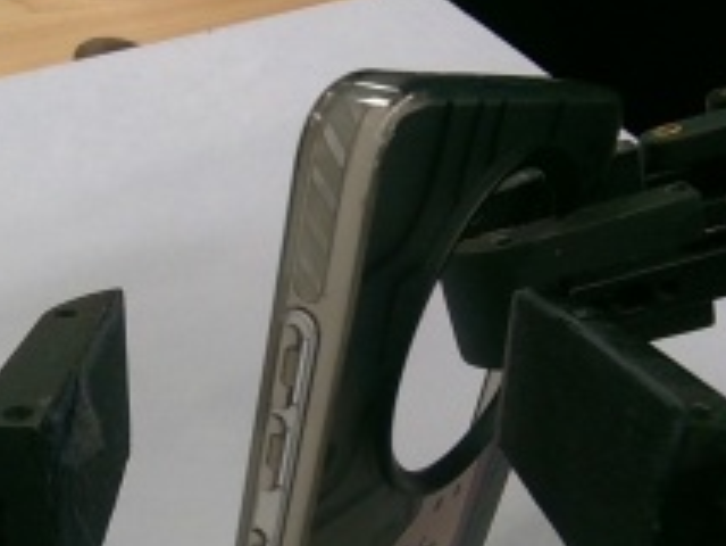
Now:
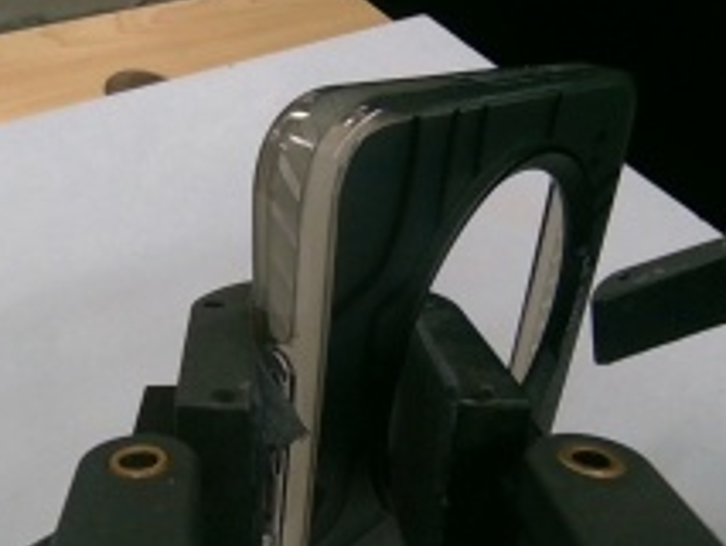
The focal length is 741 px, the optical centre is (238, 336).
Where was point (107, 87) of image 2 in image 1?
[75, 53]
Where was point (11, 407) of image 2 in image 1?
out of view
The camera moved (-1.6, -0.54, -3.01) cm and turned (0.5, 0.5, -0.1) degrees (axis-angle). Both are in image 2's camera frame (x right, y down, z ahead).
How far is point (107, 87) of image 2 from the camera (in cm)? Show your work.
Same point in image 1: (75, 53)
Lens distortion: small
Corrected for the turn = (75, 53) rotated by (-0.5, -0.5, 0.1) degrees = (69, 60)
Parallax in x = 69 - 107 = -38 px
Pixels from centre = 69 - 238 = -169 px
Depth = (focal length * move right - pixels from centre * move ahead) / parallax = (741 * (-1.6) - (-169) * (-3.01)) / (-38) = (-1185.6 - 508.69) / (-38) = -1694.29 / (-38) = 44.6 cm
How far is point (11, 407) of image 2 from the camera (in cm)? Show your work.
Same point in image 1: out of view, so can't triangulate
Depth ≈ 28.0 cm
